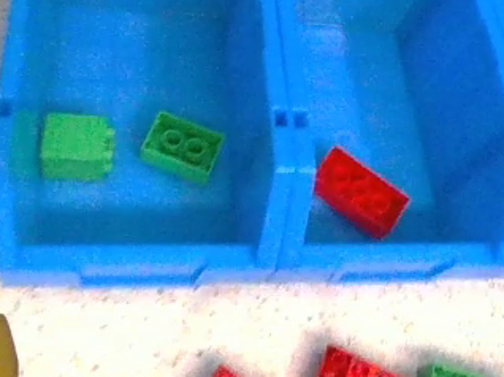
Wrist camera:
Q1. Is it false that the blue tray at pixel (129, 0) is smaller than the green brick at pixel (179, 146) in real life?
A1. yes

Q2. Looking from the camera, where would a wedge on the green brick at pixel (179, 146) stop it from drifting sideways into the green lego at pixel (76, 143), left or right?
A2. left

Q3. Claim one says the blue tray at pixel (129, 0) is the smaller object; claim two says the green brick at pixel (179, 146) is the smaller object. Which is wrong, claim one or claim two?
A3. claim one

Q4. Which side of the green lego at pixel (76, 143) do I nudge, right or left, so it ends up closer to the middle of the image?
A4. left

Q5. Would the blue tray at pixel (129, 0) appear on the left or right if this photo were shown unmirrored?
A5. left

